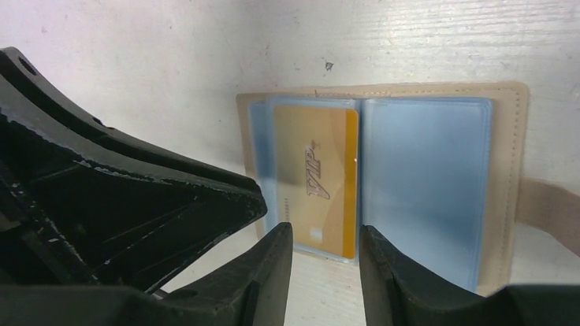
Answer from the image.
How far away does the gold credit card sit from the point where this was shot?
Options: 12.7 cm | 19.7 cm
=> 19.7 cm
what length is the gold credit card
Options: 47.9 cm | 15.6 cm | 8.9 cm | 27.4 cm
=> 8.9 cm
